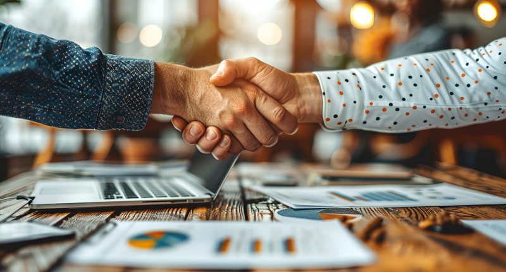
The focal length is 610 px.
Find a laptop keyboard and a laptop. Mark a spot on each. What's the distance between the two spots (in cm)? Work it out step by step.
Laptop keyboard: pixel (140, 190), depth ~ 87.7 cm
Laptop: pixel (136, 188), depth ~ 89.9 cm
Offset in the image plane ~ 1.0 cm
Depth offset = 89.9 - 87.7 = 2.2 cm
Distance = sqrt(offset in the image plane**2 + depth offset**2) = sqrt(1.0**2 + 2.2**2) = 2.4 cm
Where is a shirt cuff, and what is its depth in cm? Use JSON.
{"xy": [126, 93], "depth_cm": 88.1}
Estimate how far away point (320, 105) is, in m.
0.950
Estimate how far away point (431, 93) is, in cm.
90.3
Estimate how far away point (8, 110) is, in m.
0.817
